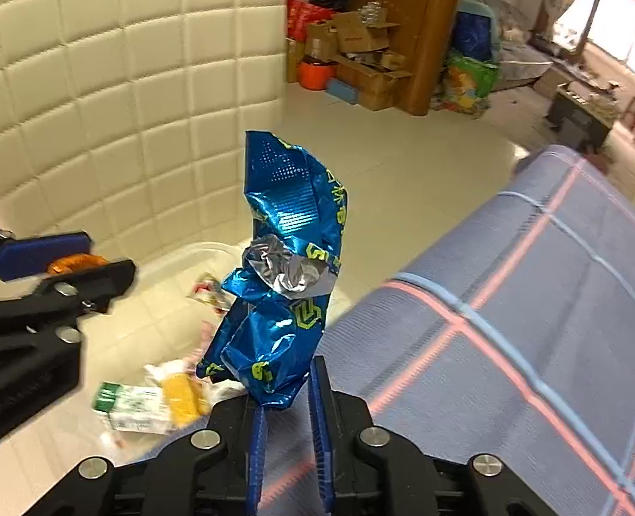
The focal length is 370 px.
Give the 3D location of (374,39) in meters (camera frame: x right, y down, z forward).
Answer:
(0.353, -1.260, 1.832)

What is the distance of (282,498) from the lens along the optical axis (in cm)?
11.9

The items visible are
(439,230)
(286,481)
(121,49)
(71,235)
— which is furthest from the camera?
(439,230)

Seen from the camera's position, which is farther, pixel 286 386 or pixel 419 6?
pixel 419 6

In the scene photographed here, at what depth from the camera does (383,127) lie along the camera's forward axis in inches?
76.56

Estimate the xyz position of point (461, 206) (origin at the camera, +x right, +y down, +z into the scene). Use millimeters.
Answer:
(663, -239, 1579)

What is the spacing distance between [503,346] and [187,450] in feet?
0.57

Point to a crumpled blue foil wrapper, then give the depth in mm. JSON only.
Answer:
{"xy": [288, 264], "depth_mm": 102}

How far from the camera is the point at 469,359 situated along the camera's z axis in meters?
0.17

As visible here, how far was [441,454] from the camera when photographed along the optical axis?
139mm

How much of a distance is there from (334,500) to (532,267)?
22.7cm

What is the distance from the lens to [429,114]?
7.218 ft

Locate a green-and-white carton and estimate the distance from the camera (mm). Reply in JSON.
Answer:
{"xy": [129, 401], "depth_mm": 365}

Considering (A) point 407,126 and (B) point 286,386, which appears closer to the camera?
(B) point 286,386

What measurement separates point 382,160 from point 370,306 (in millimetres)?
1623

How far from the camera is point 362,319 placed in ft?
0.61

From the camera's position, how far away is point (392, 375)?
0.16 meters

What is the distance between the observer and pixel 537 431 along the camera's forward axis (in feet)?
0.49

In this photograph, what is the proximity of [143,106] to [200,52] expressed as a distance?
0.09 meters
